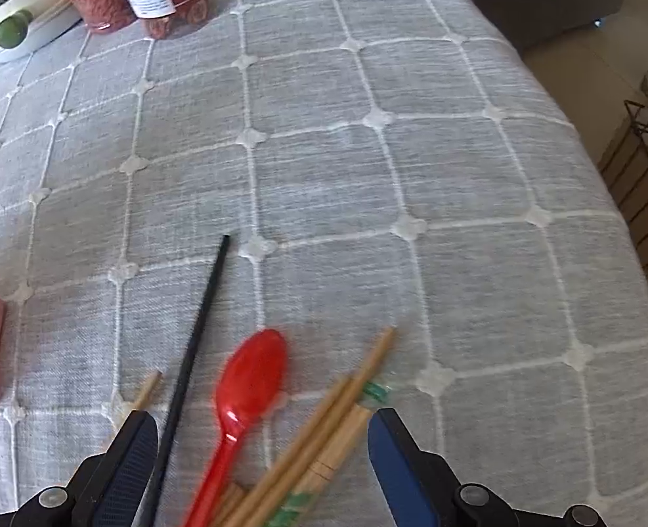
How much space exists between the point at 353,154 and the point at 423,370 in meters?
0.112

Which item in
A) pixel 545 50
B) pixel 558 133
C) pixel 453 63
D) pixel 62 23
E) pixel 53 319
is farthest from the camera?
pixel 545 50

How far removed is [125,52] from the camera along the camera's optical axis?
0.262 meters

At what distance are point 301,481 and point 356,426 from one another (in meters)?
0.031

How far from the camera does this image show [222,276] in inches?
7.20

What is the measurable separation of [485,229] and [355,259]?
0.215 feet

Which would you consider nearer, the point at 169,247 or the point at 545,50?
the point at 169,247

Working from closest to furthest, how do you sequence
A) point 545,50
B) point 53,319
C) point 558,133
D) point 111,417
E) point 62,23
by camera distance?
point 111,417
point 53,319
point 558,133
point 62,23
point 545,50

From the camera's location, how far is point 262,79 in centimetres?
23.2

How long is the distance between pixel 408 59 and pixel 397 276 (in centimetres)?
14.8

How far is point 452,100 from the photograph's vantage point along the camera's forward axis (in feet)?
0.709

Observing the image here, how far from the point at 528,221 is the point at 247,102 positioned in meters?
0.168

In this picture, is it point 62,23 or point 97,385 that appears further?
point 62,23

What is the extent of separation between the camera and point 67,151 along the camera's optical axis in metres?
0.225

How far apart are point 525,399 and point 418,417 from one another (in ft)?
0.160

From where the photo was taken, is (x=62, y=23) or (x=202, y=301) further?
(x=62, y=23)

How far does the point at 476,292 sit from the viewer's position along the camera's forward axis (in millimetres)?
172

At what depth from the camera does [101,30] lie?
0.904 ft

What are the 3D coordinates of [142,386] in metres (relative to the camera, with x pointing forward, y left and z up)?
(0.163, 0.082, -0.055)

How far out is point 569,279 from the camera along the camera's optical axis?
17.0 cm

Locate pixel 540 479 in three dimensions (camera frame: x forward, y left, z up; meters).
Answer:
(0.136, -0.095, -0.086)

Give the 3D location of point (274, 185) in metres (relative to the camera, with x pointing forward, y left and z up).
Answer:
(0.201, 0.024, 0.039)

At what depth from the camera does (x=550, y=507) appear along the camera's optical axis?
0.425ft
